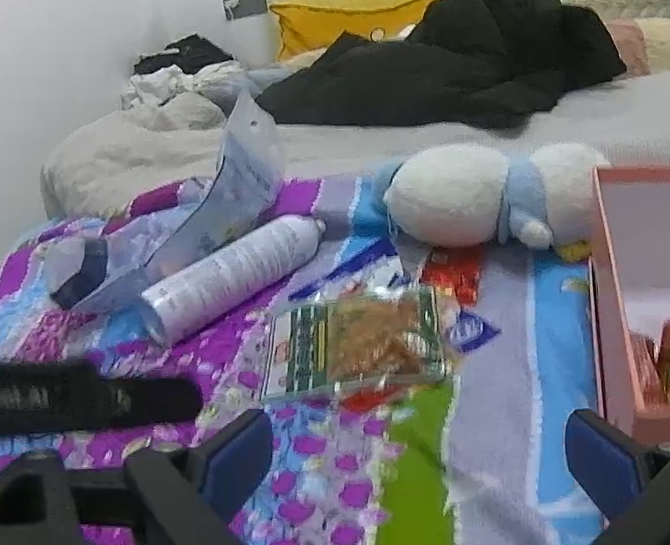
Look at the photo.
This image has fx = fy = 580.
Does the point at (488,287) fall at a range of less than 1100 mm from the camera?
A: No
B: Yes
B

Give the depth of the point at (271,17) relative to the camera.
A: 2047 mm
B: 3949 mm
A

Identify whichever of the point at (67,287) and the point at (320,37) lies farther from the camera.
A: the point at (67,287)
B: the point at (320,37)
B

What's the camera's distance to the point at (365,315)?
A: 190 mm
B: 472 mm
C: 299 mm
D: 121 mm
B

At what distance from the camera does the point at (308,323) appear?
A: 1190 mm
B: 309 mm
C: 484 mm
D: 759 mm
C

